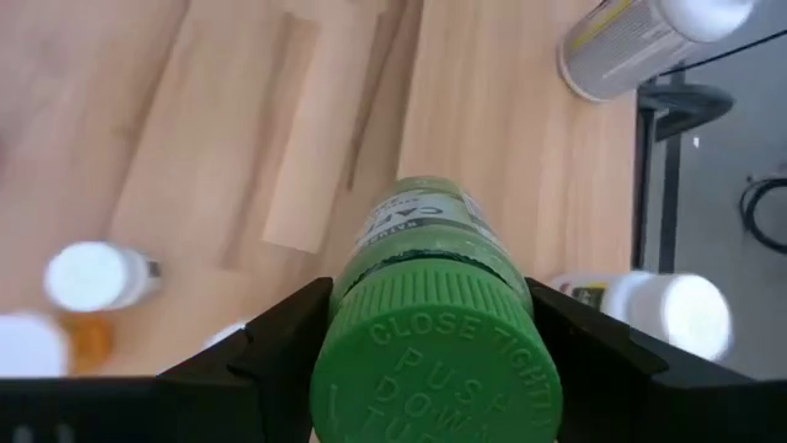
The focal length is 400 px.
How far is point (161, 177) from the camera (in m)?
0.27
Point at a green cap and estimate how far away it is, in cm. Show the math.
Location: (435, 373)
Endpoints: (322, 350), (546, 350)
Span in pixels = 546 - 322 = 224 px
Physical span ≈ 3.6 cm
Distance from the camera = focal length × physical span / span in pixels = 400 × 3.6 / 224 = 6.4 cm
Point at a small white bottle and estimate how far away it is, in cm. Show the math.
Location: (102, 276)
Endpoints: (102, 243), (102, 309)
Span in pixels = 309 - 243 = 66 px
Physical span ≈ 3.2 cm
Distance from the camera = focal length × physical span / span in pixels = 400 × 3.2 / 66 = 19.4 cm
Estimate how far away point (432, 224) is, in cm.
9.1
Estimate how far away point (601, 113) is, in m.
0.32
